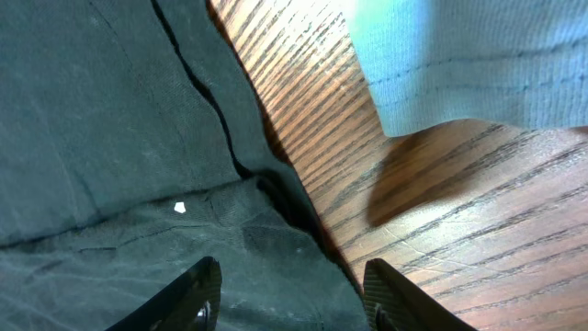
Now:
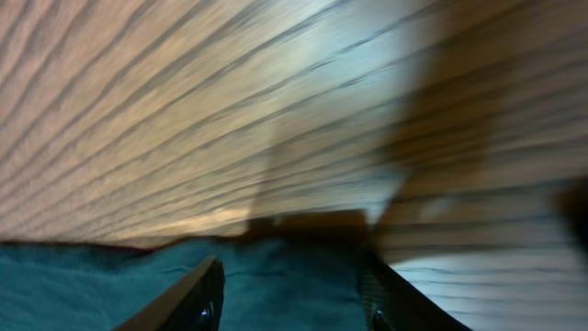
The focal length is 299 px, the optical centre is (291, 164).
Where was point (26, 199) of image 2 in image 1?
out of view
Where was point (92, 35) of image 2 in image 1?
out of view
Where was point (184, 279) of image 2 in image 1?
on the gripper
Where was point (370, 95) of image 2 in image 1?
out of view
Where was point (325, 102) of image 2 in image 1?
out of view
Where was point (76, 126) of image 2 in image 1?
out of view
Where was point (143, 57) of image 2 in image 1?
out of view
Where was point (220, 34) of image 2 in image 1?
out of view
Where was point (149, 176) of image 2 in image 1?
out of view
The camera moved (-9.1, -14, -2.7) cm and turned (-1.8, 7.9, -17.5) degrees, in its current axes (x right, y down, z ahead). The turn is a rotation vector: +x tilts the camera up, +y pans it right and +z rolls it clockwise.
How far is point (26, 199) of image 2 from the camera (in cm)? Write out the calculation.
Same point in image 1: out of view, so can't triangulate
Depth: about 16.2 cm
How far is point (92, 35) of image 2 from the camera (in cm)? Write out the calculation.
Same point in image 1: out of view, so can't triangulate
Depth: about 9.9 cm
